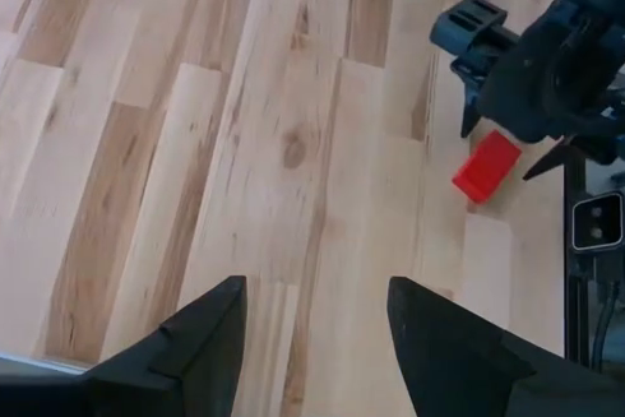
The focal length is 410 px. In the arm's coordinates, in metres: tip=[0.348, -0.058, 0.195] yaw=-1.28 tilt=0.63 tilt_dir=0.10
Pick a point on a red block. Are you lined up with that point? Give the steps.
Red block: pixel (492, 160)
Going straight down, the gripper lands at: (263, 325)
Error right in the image ~ 0.198 m
Error up in the image ~ 0.140 m
Image right, in the arm's axes = (cos(yaw), sin(yaw)) = (cos(-1.28), sin(-1.28)) = (0.287, -0.958)
Image up, in the arm's axes = (-sin(yaw), cos(yaw)) = (0.958, 0.287)
Move = error right * image right + error up * image up = 0.198 * (0.287, -0.958) + 0.140 * (0.958, 0.287) = (0.191, -0.150) m
New position = tip + move = (0.348, -0.058) + (0.191, -0.150) = (0.539, -0.208) m
Length of the move = sqrt(0.191**2 + (-0.150)**2) = 0.243 m
Lined up (within 0.02 m)? 0.243 >= 0.02, so no
